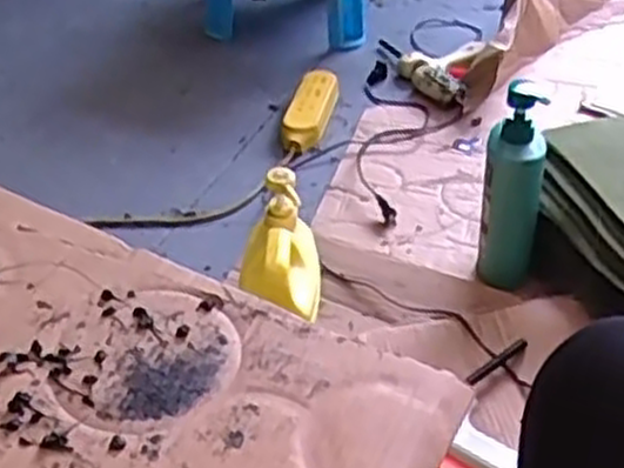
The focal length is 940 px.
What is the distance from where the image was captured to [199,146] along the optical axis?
4.539 ft

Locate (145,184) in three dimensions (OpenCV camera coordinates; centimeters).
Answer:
(-24.0, -7.2, 135.6)

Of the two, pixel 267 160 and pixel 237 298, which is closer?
pixel 237 298

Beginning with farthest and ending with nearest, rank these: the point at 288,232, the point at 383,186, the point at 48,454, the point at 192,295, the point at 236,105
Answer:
the point at 236,105 → the point at 383,186 → the point at 288,232 → the point at 192,295 → the point at 48,454

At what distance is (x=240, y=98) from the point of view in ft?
4.875

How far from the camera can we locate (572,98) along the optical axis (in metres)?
1.474

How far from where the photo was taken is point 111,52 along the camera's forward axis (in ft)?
5.153

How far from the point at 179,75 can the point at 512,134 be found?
2.284 feet

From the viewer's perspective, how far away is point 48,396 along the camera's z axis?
566 mm

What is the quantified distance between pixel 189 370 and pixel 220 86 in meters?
1.014

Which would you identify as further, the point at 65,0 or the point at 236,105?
the point at 65,0

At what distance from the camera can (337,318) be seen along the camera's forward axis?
3.573ft

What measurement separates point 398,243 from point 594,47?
62.1cm

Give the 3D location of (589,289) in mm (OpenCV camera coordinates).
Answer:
(302, 61, 1018)

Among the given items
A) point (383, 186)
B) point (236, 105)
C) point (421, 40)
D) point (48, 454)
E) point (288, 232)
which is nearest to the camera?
point (48, 454)

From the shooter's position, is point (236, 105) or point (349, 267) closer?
point (349, 267)

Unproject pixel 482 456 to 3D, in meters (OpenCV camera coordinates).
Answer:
(0.163, 0.213, 0.898)

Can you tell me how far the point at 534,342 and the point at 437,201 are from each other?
0.304 metres

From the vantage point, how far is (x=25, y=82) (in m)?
1.492

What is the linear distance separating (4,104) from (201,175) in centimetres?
35.4

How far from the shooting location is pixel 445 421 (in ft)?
1.793

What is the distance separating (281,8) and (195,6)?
0.156 metres

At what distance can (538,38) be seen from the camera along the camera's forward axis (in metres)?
1.570
